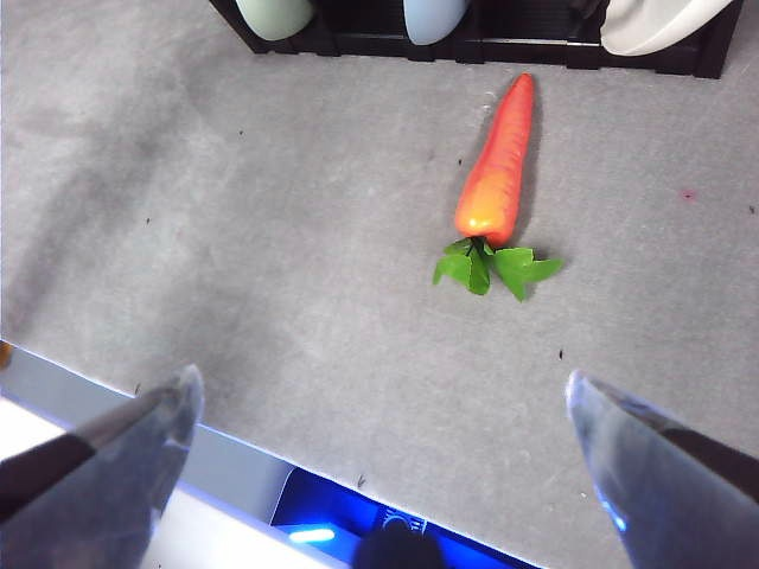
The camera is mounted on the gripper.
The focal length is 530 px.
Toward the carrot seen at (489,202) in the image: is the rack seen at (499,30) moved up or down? down
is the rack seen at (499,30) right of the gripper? yes
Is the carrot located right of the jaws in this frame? yes
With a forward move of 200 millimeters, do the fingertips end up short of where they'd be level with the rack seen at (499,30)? yes
